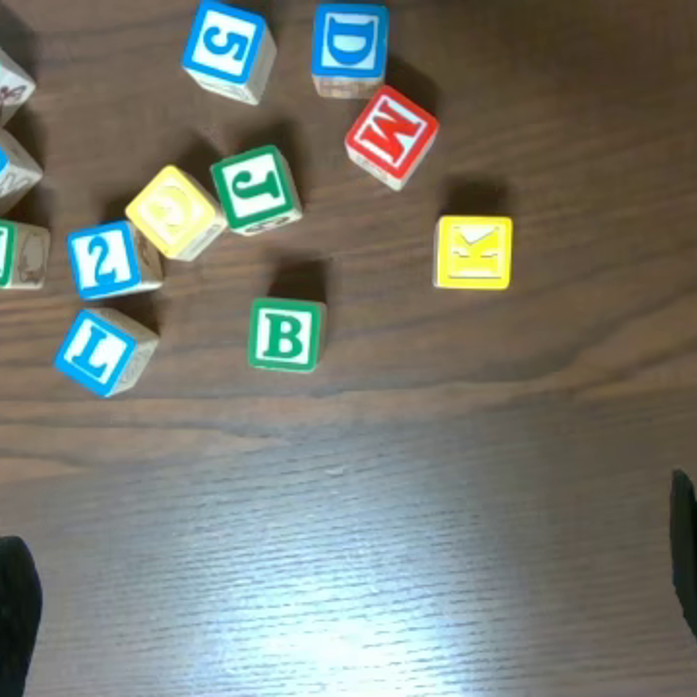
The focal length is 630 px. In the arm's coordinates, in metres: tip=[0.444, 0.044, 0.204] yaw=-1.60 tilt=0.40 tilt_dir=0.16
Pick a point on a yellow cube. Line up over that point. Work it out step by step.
Yellow cube: pixel (473, 239)
Where the gripper would land: (372, 404)
Error right in the image ~ 0.043 m
Error up in the image ~ 0.075 m
Image right, in the arm's axes = (cos(yaw), sin(yaw)) = (cos(-1.60), sin(-1.60)) = (-0.029, -1.000)
Image up, in the arm's axes = (-sin(yaw), cos(yaw)) = (1.000, -0.029)
Move = error right * image right + error up * image up = 0.043 * (-0.029, -1.000) + 0.075 * (1.000, -0.029) = (0.074, -0.045) m
Goal = tip + move = (0.444, 0.044) + (0.074, -0.045) = (0.518, -0.001) m
Distance to move = sqrt(0.074**2 + (-0.045)**2) = 0.087 m
Lined up before moving (within 0.02 m)? 0.087 >= 0.02, so no
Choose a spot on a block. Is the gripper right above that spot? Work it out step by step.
Block: pixel (107, 347)
Where the gripper would land: (372, 404)
Error right in the image ~ -0.119 m
Error up in the image ~ 0.028 m
Image right, in the arm's axes = (cos(yaw), sin(yaw)) = (cos(-1.60), sin(-1.60)) = (-0.029, -1.000)
Image up, in the arm's axes = (-sin(yaw), cos(yaw)) = (1.000, -0.029)
Move = error right * image right + error up * image up = -0.119 * (-0.029, -1.000) + 0.028 * (1.000, -0.029) = (0.031, 0.118) m
Goal = tip + move = (0.444, 0.044) + (0.031, 0.118) = (0.475, 0.162) m
Distance to move = sqrt(0.031**2 + 0.118**2) = 0.122 m
Lined up (within 0.02 m)? 0.122 >= 0.02, so no
